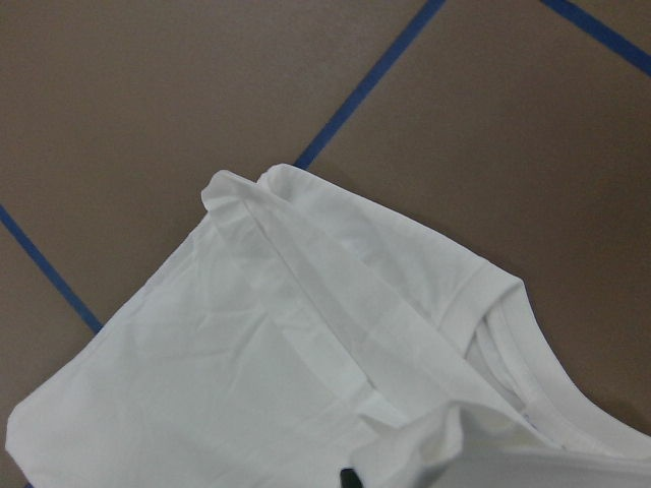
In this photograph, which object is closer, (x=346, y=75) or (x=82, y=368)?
(x=346, y=75)

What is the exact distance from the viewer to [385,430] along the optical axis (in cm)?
30.6

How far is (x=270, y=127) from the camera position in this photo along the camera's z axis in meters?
0.347

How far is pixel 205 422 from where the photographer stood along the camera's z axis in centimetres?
34.3

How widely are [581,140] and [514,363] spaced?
143 mm

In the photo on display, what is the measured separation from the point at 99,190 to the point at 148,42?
12.7 cm

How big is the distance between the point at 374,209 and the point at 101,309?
23.6 centimetres

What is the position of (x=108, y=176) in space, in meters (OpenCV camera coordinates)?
(-0.178, -0.054, 0.384)

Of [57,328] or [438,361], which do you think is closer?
[438,361]

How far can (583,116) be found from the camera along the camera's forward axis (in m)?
0.290

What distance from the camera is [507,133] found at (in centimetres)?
30.1

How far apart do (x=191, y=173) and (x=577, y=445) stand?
1.043 feet

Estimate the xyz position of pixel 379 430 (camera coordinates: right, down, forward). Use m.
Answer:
(0.035, 0.123, 0.308)

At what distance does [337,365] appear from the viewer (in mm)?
319

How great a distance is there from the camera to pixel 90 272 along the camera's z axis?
384 mm

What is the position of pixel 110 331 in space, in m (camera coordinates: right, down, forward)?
(-0.172, 0.071, 0.373)

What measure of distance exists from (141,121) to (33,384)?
23.8 centimetres

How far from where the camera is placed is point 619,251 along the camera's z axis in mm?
280

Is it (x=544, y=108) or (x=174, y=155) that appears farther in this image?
(x=174, y=155)

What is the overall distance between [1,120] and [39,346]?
0.675 ft

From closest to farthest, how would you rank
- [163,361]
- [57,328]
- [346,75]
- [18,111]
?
[346,75], [163,361], [57,328], [18,111]

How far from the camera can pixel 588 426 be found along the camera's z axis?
275mm

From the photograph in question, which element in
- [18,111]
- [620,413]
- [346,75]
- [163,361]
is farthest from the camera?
[18,111]
